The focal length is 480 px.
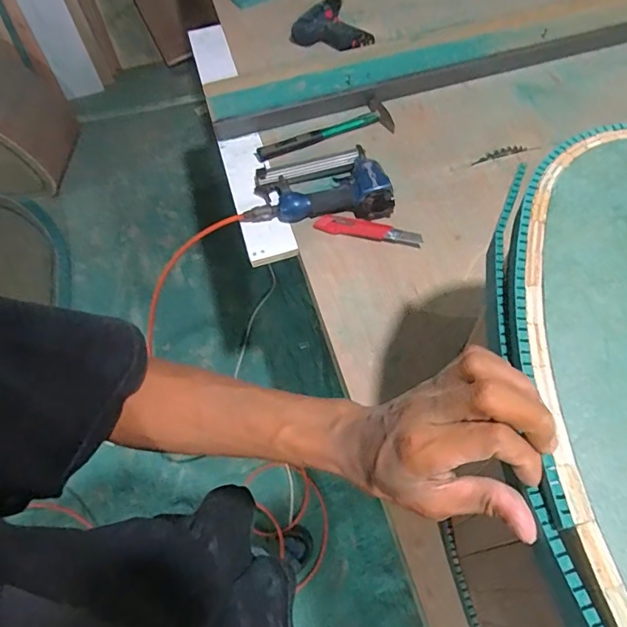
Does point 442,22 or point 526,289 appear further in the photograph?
point 442,22

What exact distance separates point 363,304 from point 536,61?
68.3 centimetres

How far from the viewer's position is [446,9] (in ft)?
3.51

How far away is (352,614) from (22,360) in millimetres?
1221

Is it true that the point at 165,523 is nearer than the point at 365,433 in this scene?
No

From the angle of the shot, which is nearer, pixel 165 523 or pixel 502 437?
pixel 502 437

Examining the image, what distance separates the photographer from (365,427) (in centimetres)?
31.9

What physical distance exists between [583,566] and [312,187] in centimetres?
73.9

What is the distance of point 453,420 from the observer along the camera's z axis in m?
0.26

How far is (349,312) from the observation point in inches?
28.95

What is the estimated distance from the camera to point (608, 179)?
1.167ft

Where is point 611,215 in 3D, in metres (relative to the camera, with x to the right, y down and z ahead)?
(0.220, -0.073, 0.342)

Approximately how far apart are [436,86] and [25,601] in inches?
40.46

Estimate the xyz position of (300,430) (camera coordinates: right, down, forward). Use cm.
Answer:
(-0.9, 8.5, 34.8)

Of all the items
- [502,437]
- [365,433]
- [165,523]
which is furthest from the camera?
[165,523]

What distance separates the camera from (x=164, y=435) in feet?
1.25

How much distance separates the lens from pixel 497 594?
1.371 ft

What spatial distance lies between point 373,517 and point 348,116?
103.6 centimetres

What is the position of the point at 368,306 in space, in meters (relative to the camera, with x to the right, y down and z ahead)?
(0.084, -0.010, 0.725)

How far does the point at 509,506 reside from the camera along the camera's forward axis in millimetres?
268

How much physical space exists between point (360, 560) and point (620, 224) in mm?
1206

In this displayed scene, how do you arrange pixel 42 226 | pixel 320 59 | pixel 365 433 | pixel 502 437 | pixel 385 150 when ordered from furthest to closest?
pixel 42 226 > pixel 320 59 > pixel 385 150 > pixel 365 433 > pixel 502 437

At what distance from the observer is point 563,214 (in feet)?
1.13
